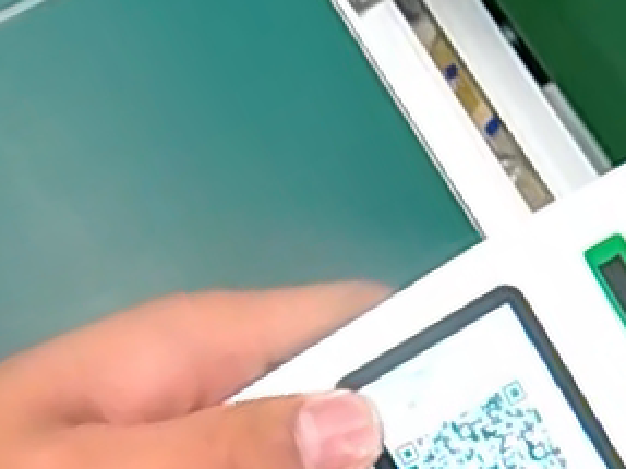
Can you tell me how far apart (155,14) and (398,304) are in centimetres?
19.0

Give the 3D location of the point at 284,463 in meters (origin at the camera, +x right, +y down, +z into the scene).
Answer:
(-0.006, 0.045, 0.248)

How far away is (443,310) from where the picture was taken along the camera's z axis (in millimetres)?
258

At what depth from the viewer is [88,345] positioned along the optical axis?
262 mm

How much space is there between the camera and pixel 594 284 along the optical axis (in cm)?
25.6

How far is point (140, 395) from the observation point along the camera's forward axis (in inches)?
10.27

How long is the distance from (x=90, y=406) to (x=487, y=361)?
8.2 cm

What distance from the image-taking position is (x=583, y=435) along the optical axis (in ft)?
0.830

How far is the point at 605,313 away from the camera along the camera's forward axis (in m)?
0.256

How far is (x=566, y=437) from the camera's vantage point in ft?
0.832

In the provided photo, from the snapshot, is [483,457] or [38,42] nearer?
[483,457]

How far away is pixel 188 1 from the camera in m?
0.418

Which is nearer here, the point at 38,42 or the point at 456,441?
the point at 456,441

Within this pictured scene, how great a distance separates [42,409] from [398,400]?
0.239ft

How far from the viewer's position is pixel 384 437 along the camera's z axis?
25.9 cm

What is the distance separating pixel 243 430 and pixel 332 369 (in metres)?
0.025

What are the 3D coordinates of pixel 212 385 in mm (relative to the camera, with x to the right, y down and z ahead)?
(-21, 32, 266)

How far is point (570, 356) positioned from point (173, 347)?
82 millimetres

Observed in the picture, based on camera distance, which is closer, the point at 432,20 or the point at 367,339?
the point at 367,339

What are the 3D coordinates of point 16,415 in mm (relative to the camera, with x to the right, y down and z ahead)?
(-60, 37, 256)

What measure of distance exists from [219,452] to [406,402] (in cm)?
4.1
